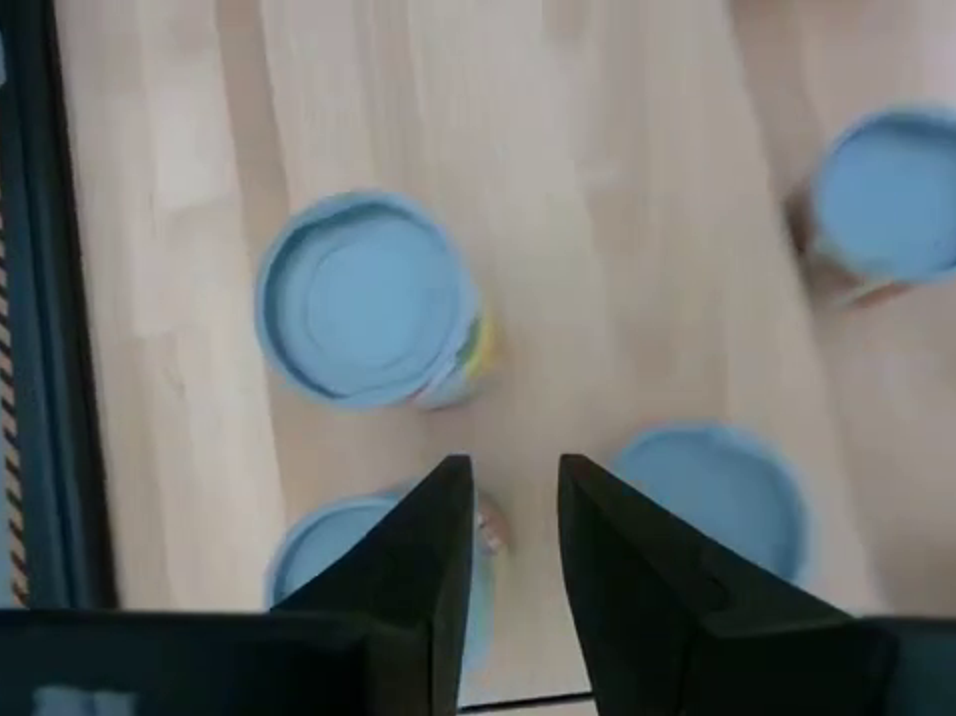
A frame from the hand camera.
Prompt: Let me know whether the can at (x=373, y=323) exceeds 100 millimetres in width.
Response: No.

